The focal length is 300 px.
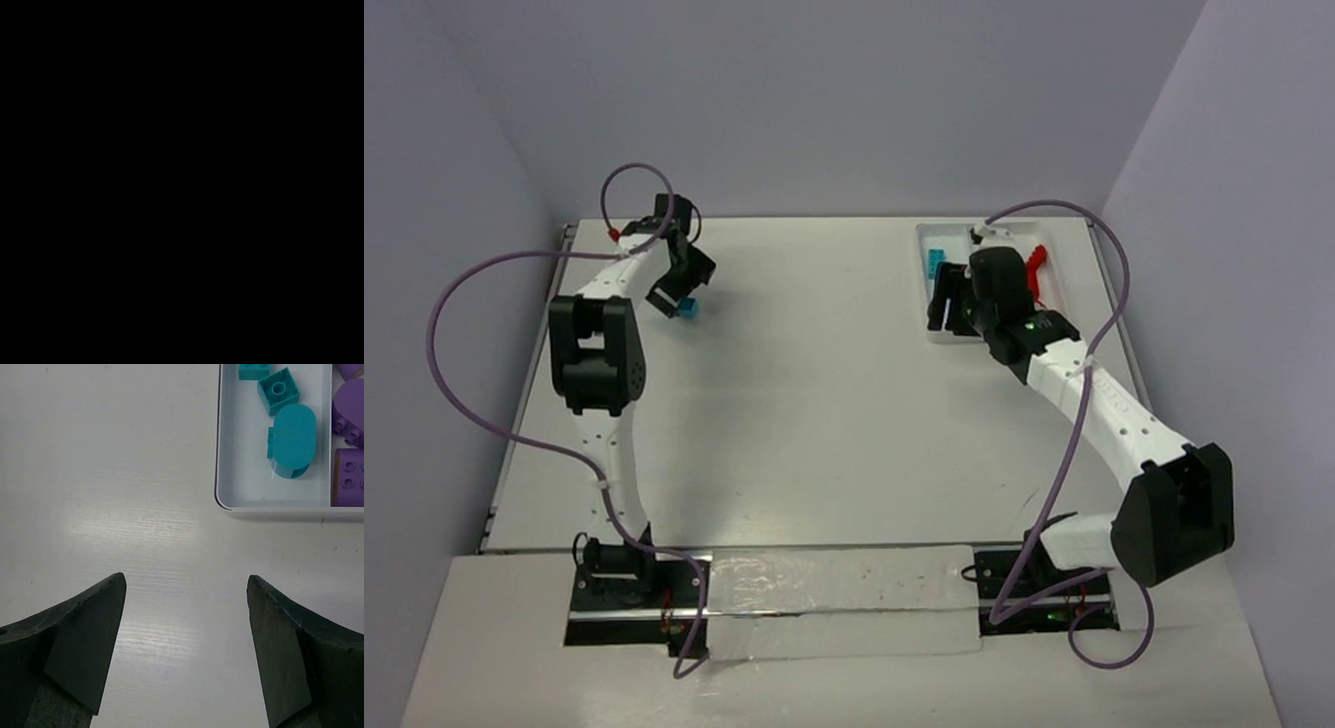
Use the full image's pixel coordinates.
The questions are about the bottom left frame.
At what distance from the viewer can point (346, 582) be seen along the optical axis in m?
0.288

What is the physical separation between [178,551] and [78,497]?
0.141 metres

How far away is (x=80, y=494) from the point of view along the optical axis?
36.3 cm

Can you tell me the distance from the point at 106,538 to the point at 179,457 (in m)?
0.126

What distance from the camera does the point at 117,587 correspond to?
5.50 inches

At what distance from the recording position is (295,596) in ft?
0.982

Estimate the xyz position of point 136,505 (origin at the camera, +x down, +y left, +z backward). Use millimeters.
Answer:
(-46, 52, -345)

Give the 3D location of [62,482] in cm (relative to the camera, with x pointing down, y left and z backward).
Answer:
(-7.8, 14.6, -37.0)

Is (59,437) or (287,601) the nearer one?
(287,601)

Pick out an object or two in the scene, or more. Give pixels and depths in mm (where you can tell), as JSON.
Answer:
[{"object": "white tray", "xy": [280, 506]}, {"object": "small square brick", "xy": [278, 390], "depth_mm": 297}, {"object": "purple brick", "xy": [354, 478], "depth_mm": 268}]

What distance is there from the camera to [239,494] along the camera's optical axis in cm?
31.4

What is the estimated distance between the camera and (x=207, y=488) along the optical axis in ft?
1.071

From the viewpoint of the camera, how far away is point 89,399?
0.367 meters

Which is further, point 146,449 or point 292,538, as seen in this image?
point 146,449

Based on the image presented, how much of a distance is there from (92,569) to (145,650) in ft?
0.364

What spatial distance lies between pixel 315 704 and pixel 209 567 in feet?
0.844

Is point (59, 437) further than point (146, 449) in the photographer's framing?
Yes

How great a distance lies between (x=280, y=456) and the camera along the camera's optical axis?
273mm
